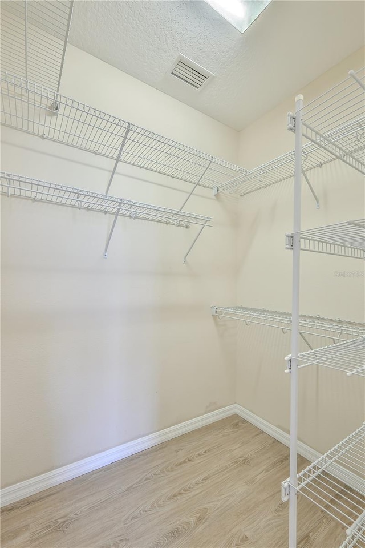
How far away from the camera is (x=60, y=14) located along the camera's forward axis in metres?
1.30

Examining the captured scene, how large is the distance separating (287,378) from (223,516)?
35.0 inches

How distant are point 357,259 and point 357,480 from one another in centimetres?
121

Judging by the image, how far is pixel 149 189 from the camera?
1.73 meters

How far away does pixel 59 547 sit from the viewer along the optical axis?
1.07m

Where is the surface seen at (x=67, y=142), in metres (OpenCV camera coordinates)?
(-0.66, -0.75, 1.42)

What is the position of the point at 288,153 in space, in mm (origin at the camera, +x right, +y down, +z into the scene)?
(636, -721, 1491)

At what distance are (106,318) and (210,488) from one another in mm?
1115

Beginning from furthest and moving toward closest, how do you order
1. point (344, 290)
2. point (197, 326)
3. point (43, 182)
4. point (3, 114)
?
point (197, 326) → point (344, 290) → point (3, 114) → point (43, 182)

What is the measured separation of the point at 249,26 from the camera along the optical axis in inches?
52.4

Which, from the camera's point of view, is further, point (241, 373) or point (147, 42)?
point (241, 373)

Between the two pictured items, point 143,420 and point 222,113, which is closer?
point 143,420

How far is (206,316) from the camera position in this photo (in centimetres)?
201

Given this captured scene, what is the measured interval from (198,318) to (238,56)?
1735 millimetres

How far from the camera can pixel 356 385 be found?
141 centimetres

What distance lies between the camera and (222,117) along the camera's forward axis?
2.05m

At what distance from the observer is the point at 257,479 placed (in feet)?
4.71

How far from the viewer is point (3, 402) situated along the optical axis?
49.3 inches

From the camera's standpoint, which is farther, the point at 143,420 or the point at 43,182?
the point at 143,420

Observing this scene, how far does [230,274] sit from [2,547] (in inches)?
78.6

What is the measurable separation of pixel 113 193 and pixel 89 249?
1.29ft

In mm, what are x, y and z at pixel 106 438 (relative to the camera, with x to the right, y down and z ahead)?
(-467, 1017, 1543)

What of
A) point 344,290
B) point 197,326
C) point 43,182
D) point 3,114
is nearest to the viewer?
point 43,182
